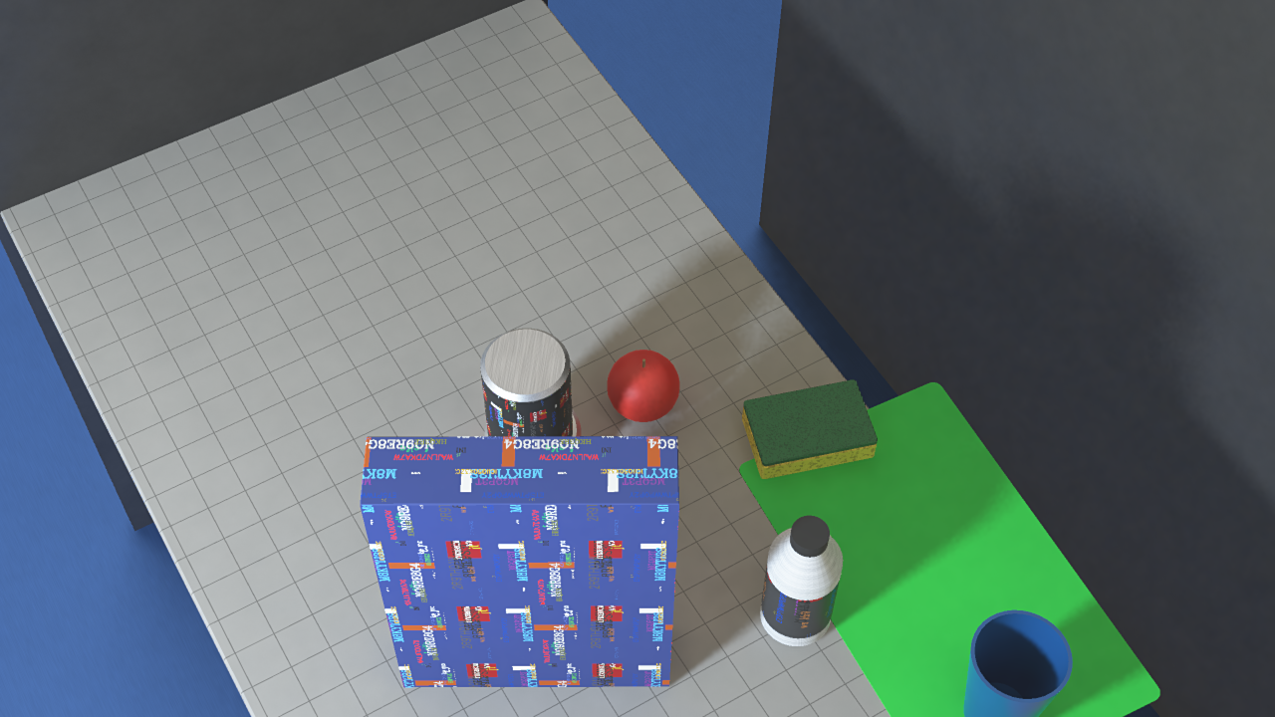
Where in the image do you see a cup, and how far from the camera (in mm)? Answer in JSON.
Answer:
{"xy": [1015, 665], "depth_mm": 1406}

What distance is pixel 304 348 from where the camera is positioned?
5.324 feet

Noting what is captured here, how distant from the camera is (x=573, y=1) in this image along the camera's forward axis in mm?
2777

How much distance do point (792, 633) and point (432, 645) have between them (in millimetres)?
294

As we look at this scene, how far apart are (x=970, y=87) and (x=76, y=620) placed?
4.079 ft

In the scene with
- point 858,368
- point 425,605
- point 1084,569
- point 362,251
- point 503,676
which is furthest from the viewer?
point 858,368

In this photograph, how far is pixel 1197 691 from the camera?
6.518ft

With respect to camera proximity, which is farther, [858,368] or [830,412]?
[858,368]

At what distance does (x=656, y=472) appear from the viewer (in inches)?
47.35

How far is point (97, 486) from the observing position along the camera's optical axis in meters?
2.260

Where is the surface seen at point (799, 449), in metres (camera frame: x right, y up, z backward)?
(0.141, -0.080, -1.528)

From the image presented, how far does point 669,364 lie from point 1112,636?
441 mm

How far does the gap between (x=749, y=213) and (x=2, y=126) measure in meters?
1.170

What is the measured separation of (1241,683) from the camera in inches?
74.69

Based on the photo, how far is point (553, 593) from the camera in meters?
1.294

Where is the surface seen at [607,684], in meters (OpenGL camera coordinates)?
(-0.025, -0.266, -1.427)

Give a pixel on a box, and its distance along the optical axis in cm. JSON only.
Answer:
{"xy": [525, 558], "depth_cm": 125.0}

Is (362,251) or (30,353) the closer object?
(362,251)

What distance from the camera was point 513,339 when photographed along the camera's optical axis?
1.452 metres
